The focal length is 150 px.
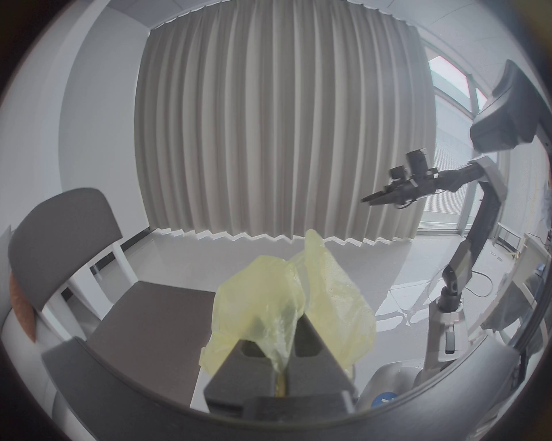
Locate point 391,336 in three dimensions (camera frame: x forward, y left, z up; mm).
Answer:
(553, -634, -631)

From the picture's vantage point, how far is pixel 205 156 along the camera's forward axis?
1.317 meters

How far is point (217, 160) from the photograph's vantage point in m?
1.383

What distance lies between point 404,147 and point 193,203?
7.568 ft

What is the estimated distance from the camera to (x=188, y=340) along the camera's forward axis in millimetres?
250

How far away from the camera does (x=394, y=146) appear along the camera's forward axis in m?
1.089

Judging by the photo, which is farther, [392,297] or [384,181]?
[384,181]

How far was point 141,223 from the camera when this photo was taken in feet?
4.943

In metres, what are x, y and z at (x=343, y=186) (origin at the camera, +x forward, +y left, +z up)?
(1.357, -0.660, 0.334)

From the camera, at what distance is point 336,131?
1.141m

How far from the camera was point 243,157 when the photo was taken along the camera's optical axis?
131.1 cm

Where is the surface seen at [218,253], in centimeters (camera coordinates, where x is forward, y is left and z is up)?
(132.9, 54.0, -30.9)

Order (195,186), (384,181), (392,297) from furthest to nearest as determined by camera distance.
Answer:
(195,186)
(384,181)
(392,297)

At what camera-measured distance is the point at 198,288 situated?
0.925 meters

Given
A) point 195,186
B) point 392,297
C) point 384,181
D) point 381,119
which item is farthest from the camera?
point 195,186

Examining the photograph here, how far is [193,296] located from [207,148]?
1.386 metres

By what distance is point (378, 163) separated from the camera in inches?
47.59

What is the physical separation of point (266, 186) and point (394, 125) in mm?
1391

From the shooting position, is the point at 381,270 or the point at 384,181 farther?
the point at 384,181

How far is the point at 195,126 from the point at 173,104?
0.375 m

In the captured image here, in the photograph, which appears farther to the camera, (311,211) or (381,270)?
(311,211)

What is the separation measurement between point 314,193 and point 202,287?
126.7 centimetres

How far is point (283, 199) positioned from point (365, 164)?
0.885m
